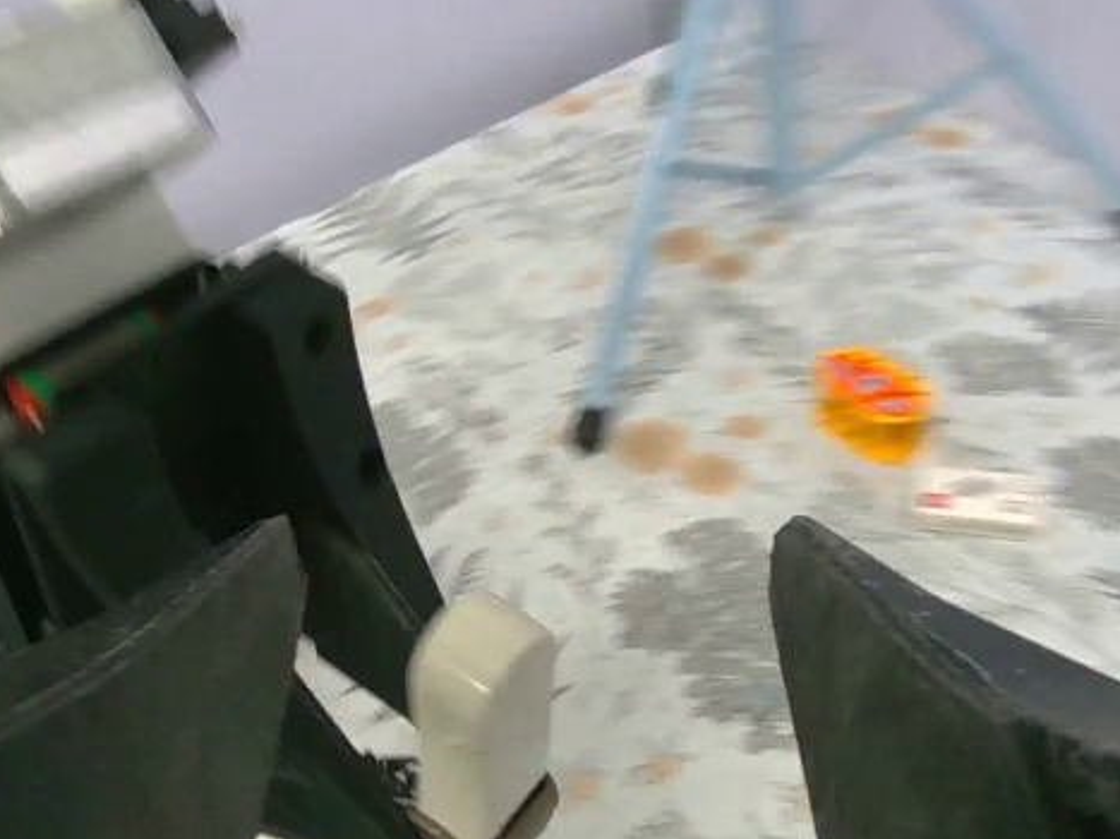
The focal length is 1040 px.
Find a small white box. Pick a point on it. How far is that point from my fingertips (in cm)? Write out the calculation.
Where the fingertips would meet: at (531, 540), depth ≈ 14.9 cm
Small white box: at (970, 497), depth ≈ 49.2 cm
Forward = object depth − fingertip depth = 49.2 − 14.9 = 34.3 cm
Right of the fingertips ≈ 20.6 cm
Down from the fingertips ≈ 2.2 cm
Distance = √(forward² + right² + down²) = √(34.3² + 20.6² + 2.2²) = 40.1 cm
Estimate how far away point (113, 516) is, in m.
0.173
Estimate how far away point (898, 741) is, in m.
0.099
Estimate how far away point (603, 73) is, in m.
0.966
